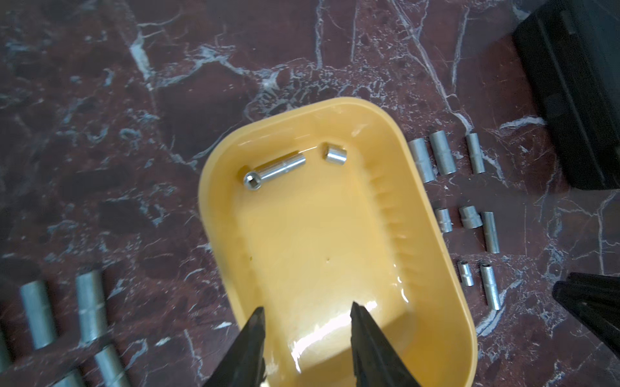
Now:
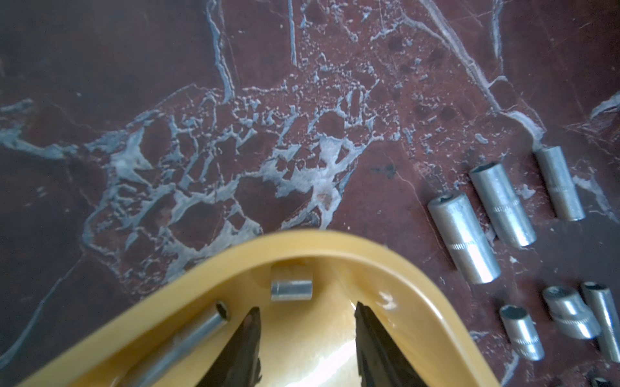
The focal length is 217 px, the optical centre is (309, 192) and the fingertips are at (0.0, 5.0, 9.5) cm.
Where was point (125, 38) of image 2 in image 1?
[278, 29]
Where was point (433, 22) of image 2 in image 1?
[422, 58]
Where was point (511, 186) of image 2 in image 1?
[448, 145]
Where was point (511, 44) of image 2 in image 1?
[461, 80]
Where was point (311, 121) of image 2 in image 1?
[355, 89]
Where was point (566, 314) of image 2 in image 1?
[467, 216]
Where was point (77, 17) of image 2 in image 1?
[260, 15]
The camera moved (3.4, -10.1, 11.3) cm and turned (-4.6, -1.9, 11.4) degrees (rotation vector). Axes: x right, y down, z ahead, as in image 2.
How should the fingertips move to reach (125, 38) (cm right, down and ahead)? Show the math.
Match in image 1: (278, 29)
Lens distortion: small
Without the rotation = (278, 29) rotated by (4.6, 1.9, -11.4) degrees = (248, 11)
Disparity in x = 248 - 125 = 123 px
Pixels from centre = 248 - 309 = -61 px
Depth = (focal length * move right - pixels from centre * move ahead) / disparity = (217 * 3.4 - (-61) * 11.3) / 123 = (737.8 - (-689.3)) / 123 = 1427.1 / 123 = 11.6 cm
Right of the camera ≈ -9.9 cm
Down from the camera ≈ -7.8 cm
Offset = (right, down, depth) - fingertips = (-9.9, -7.8, 11.6) - (0.0, 5.0, 9.5) = (-9.9, -12.8, 2.1) cm
Would closing now pinch that exact spot? no
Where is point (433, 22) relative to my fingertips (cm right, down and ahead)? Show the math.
Match in image 1: (422, 58)
Lens distortion: small, but non-square pixels can throw off triangulation
Estimated depth ≈ 14.1 cm
Right of the camera ≈ 8.1 cm
Down from the camera ≈ -10.4 cm
Offset = (right, down, depth) - fingertips = (8.1, -10.4, 14.1) - (0.0, 5.0, 9.5) = (8.1, -15.4, 4.6) cm
Would closing now pinch that exact spot? no
